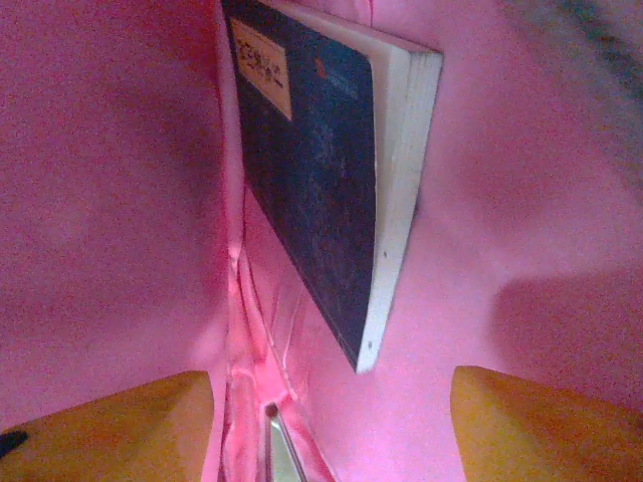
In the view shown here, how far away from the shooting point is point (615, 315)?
0.074 m

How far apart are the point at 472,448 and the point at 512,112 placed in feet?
0.235

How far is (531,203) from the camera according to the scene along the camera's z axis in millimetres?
86

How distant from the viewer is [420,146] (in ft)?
0.361

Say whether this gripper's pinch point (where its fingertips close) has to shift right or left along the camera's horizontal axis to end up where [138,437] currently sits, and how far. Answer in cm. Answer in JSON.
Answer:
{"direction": "left", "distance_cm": 3.2}

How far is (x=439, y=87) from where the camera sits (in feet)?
0.335

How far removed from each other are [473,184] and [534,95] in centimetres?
2.5

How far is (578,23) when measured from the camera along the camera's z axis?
7.3 centimetres

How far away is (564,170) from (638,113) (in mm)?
15

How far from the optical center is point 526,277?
0.296ft

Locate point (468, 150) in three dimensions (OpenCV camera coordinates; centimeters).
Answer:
(3.7, -2.4, 9.8)

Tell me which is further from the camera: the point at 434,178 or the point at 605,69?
the point at 434,178

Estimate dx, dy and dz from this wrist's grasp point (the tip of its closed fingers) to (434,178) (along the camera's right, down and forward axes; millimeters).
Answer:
(30, -53, 19)

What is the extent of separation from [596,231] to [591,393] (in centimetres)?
3.4

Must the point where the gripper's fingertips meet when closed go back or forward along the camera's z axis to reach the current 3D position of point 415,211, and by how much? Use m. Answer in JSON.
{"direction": "forward", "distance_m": 0.029}

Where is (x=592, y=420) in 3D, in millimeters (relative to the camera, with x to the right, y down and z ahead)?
(46, 30, 66)

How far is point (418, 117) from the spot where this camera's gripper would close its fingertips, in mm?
73

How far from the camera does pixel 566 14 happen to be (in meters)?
0.074

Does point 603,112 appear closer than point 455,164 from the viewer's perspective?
Yes

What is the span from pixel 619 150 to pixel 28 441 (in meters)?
0.111

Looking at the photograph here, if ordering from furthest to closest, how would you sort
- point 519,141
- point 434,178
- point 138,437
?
1. point 434,178
2. point 519,141
3. point 138,437

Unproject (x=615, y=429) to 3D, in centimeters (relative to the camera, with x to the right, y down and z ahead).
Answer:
(4.7, 2.9, 6.2)

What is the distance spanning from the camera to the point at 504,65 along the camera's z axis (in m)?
0.085

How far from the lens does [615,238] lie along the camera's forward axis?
71 mm

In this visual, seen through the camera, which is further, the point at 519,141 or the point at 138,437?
the point at 519,141

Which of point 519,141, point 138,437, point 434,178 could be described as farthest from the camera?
point 434,178
